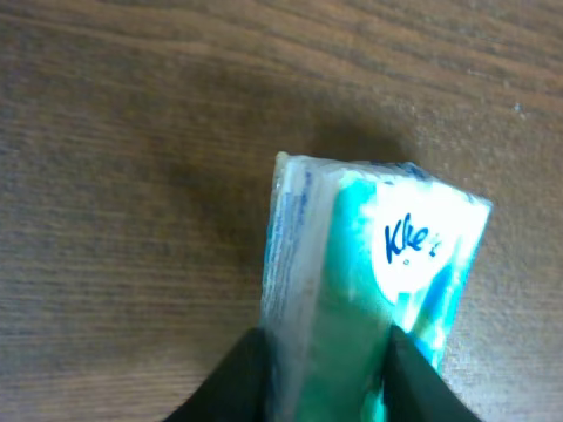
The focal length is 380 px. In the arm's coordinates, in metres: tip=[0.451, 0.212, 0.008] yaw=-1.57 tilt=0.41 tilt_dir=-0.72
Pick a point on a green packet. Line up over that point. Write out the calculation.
Green packet: pixel (375, 229)
Going straight down, the gripper lands at: (316, 349)
Offset right in the picture ≈ 0.005 m
Offset up in the picture ≈ 0.034 m
Picture right, in the arm's axes = (cos(yaw), sin(yaw)) = (cos(-1.57), sin(-1.57)) = (0.001, -1.000)
Picture up, in the arm's axes = (-sin(yaw), cos(yaw)) = (1.000, 0.001)
Move = offset right × picture right + offset up × picture up = 0.005 × (0.001, -1.000) + 0.034 × (1.000, 0.001) = (0.034, -0.005) m
New position = tip + move = (0.451, 0.212) + (0.034, -0.005) = (0.485, 0.207) m
Distance to move = √(0.034² + (-0.005)²) = 0.034 m
Lined up already (within 0.02 m)? 0.034 ≥ 0.02, so no
